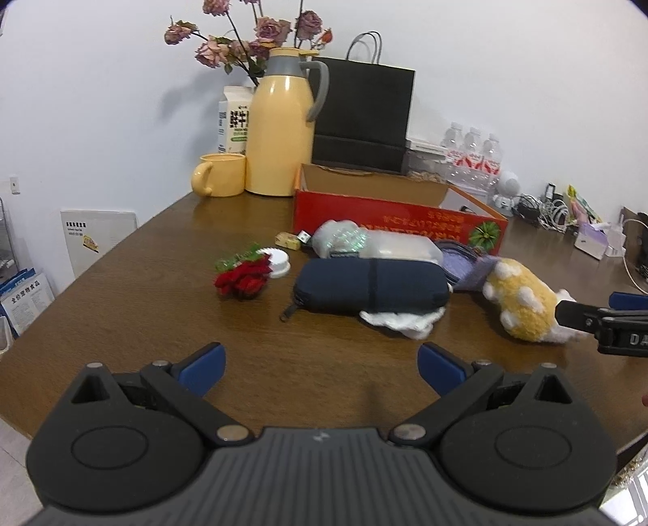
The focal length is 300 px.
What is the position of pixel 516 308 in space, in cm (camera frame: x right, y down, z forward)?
(18.6, 3.7, 24.7)

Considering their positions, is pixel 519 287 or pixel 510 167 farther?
pixel 510 167

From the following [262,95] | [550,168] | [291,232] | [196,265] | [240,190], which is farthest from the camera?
[550,168]

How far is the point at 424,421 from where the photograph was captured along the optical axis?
64 millimetres

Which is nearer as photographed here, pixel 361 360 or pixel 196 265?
pixel 361 360

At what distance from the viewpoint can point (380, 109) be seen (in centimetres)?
63.6

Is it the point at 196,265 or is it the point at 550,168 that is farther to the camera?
the point at 550,168

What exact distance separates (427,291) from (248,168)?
47.2 cm

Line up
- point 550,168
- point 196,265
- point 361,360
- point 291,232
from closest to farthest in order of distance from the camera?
point 361,360
point 196,265
point 291,232
point 550,168

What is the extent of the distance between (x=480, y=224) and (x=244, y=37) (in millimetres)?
771

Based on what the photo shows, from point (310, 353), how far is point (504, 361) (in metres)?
0.177

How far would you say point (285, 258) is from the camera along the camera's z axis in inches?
12.82

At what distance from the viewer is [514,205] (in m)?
0.799

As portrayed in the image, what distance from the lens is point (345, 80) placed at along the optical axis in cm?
61.4

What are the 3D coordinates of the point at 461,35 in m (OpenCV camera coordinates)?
(0.396, -0.675, 0.601)

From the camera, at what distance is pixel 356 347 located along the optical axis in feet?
0.781

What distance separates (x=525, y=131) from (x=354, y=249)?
33.10 inches

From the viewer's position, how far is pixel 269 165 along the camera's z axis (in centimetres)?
56.2

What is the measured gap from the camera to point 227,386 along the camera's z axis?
188 millimetres

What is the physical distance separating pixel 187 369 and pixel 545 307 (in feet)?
0.953

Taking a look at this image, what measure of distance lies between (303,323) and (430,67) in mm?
797

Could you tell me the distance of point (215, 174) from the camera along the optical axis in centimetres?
54.3

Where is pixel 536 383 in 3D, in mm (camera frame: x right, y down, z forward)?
(66, 35, 72)
